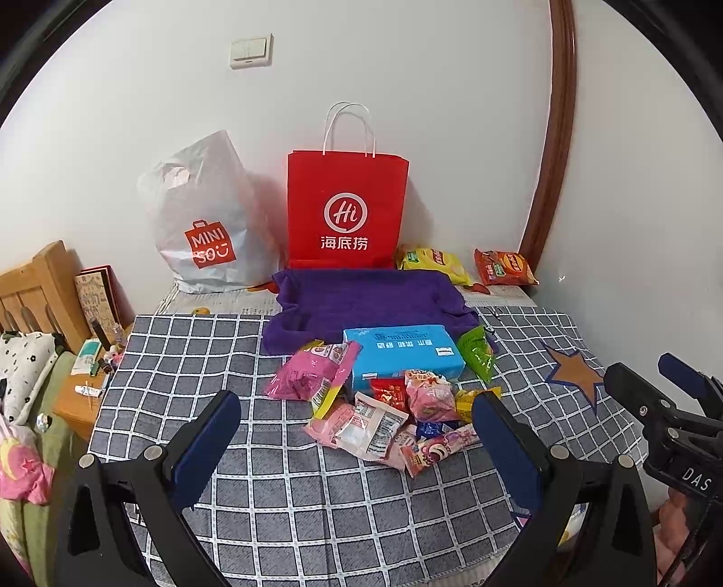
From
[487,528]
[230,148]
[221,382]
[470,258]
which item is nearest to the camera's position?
[487,528]

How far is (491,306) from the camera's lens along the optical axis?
55.8 cm

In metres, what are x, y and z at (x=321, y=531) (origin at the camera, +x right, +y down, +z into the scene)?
(-0.034, 0.214, 0.211)

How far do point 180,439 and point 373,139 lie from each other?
635mm

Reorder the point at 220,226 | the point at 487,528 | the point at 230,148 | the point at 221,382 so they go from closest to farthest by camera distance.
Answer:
the point at 487,528 < the point at 221,382 < the point at 230,148 < the point at 220,226

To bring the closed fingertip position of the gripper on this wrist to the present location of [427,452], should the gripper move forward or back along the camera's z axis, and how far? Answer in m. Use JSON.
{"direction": "forward", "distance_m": 0.138}

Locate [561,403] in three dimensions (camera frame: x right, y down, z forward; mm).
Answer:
(333, 146, 345)

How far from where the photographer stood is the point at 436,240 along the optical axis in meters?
0.71

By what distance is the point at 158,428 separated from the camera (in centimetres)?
27.1

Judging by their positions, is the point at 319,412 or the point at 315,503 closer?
the point at 315,503

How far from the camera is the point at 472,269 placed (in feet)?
2.40

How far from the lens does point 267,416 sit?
321mm

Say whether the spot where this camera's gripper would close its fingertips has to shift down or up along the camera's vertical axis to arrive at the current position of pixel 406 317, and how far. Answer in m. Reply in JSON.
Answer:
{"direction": "up", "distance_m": 0.029}

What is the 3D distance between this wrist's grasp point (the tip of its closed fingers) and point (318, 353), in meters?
0.20

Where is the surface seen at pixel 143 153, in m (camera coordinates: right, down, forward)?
(-0.499, -0.376, 0.425)

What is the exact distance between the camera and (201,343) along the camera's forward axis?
0.40m

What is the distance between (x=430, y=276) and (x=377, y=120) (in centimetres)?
37.3

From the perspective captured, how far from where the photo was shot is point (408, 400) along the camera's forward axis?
32.0cm

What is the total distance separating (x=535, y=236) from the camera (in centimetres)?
69.7

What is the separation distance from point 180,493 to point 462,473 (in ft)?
1.01

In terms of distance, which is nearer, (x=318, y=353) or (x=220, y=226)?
(x=318, y=353)

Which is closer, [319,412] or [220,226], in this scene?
[319,412]

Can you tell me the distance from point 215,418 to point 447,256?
0.67 m

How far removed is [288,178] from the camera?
1.514 ft

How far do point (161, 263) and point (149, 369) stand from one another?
0.40m

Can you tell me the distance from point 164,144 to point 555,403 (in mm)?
926

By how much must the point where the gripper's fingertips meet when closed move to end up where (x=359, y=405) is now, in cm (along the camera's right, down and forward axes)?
(0.4, 7.1, 17.9)
